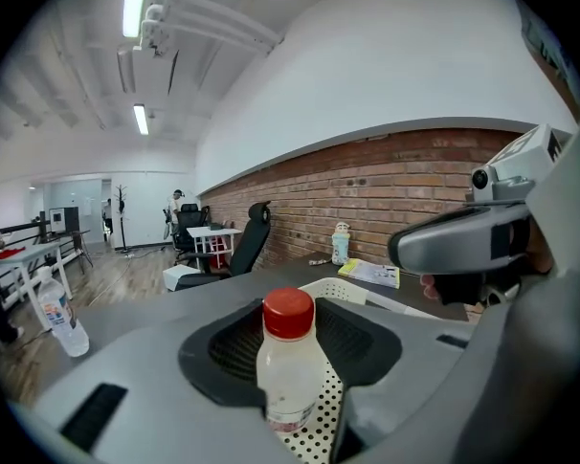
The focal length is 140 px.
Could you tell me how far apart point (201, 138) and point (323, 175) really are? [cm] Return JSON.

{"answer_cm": 408.5}

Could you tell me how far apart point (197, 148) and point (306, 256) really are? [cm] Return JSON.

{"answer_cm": 467.5}

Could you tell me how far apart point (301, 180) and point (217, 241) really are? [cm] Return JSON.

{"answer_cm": 188.6}

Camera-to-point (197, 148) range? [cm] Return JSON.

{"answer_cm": 348.3}

